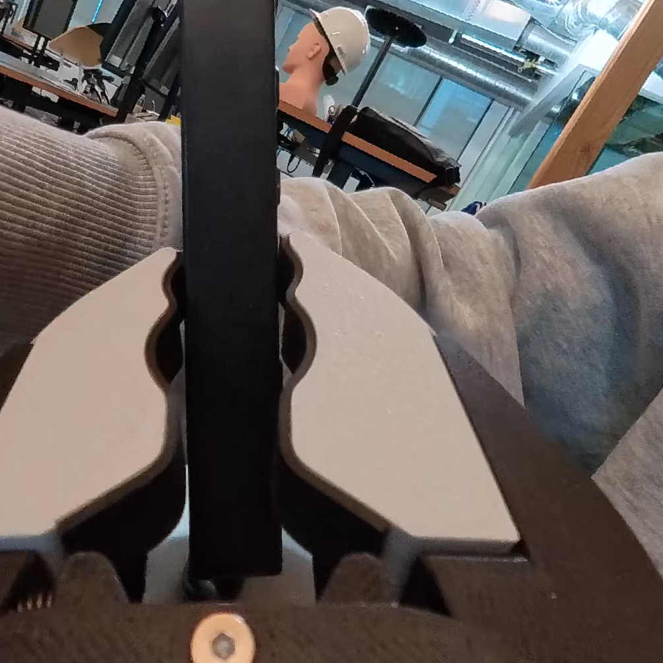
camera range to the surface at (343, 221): 24.7 cm
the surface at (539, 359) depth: 30.1 cm
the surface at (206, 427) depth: 11.7 cm
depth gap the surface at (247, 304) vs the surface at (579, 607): 4.8 cm
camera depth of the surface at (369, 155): 178.0 cm
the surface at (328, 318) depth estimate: 10.1 cm
